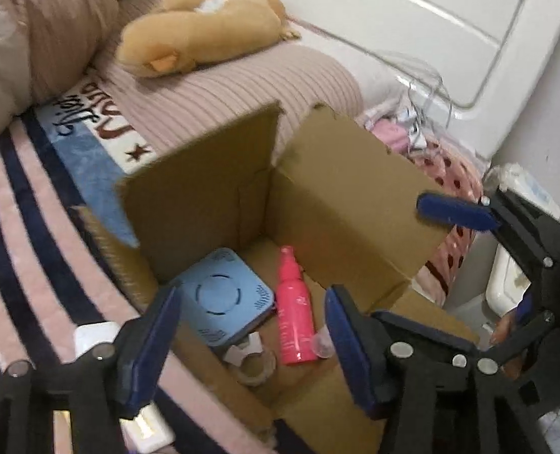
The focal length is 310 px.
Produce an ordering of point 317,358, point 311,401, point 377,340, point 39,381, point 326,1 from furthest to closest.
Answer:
point 326,1 → point 317,358 → point 311,401 → point 377,340 → point 39,381

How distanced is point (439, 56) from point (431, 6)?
9.8 cm

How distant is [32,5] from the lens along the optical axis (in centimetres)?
26.1

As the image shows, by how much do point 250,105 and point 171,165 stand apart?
21.5 cm

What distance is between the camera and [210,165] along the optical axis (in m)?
0.20

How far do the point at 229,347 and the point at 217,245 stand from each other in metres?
0.10

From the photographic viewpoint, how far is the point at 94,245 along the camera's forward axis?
30.8 cm

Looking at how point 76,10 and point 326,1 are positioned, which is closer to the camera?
point 76,10

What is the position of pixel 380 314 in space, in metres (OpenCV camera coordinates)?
(0.046, 0.040, 0.133)

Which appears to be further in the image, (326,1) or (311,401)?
(326,1)

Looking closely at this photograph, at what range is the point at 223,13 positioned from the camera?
1.347ft

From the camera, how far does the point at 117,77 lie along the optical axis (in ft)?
1.49

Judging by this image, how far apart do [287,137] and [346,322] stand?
30.2 cm

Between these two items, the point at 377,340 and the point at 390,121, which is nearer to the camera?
the point at 377,340

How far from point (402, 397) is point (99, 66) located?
0.67 m

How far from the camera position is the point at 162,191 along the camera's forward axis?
185 millimetres

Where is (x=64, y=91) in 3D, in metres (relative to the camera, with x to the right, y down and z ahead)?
(-0.425, -0.267, 0.464)

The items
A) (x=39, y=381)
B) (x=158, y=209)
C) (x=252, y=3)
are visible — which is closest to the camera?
(x=39, y=381)

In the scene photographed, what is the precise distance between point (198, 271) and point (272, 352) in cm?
10.4

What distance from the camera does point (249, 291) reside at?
0.28 m

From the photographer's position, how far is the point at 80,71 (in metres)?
0.47

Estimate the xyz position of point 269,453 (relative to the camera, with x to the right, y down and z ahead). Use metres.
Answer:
(-0.004, 0.204, 0.224)

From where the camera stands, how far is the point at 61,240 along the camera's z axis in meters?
0.30
